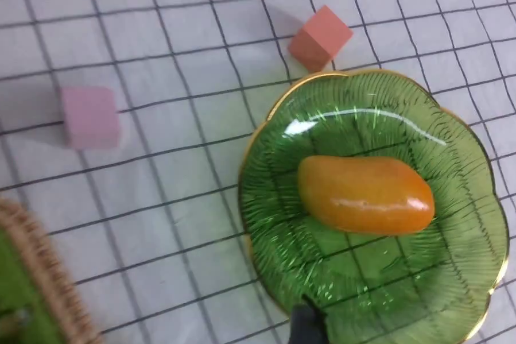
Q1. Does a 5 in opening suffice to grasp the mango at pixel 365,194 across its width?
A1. Yes

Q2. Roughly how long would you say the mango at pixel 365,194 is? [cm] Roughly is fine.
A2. It's about 11 cm long.

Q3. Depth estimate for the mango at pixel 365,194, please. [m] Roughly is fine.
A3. It's about 0.39 m away.

